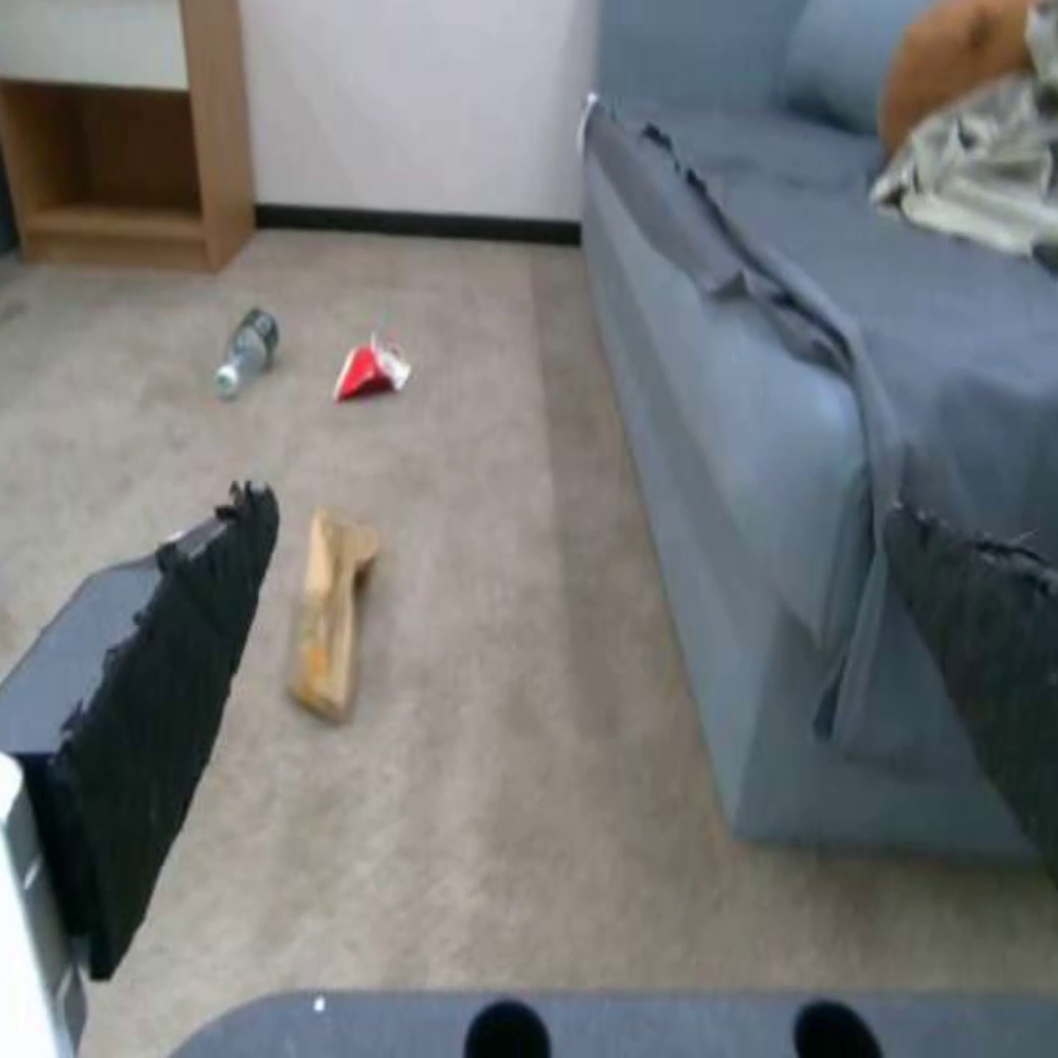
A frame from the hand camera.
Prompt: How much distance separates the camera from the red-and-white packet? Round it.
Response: The red-and-white packet lies at roughly 116 cm from the camera.

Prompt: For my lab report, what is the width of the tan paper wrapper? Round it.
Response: Width-wise, the tan paper wrapper comes in at 6 cm.

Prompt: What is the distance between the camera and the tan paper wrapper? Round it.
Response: The estimated depth of the tan paper wrapper from the camera is 65 cm.

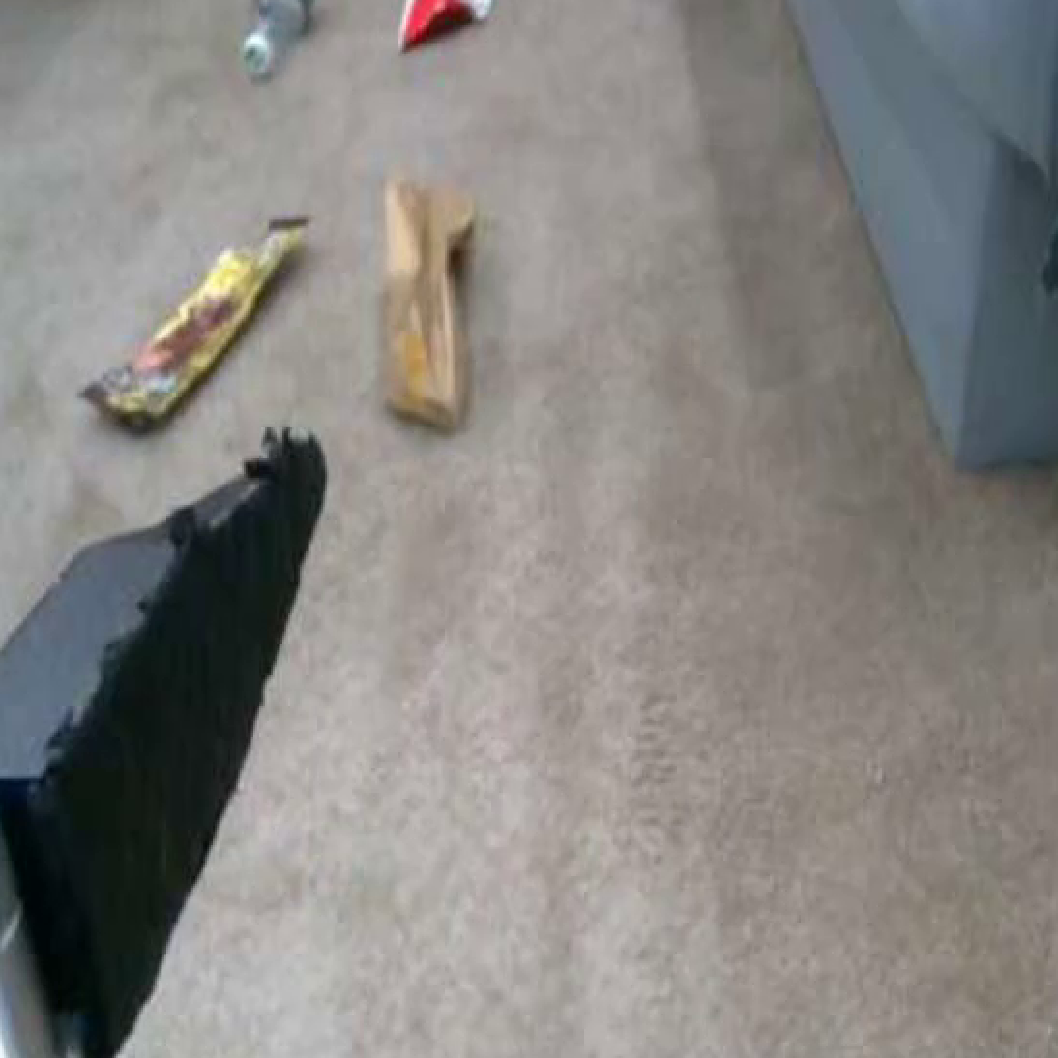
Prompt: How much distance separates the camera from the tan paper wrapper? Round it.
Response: The tan paper wrapper lies at roughly 67 cm from the camera.

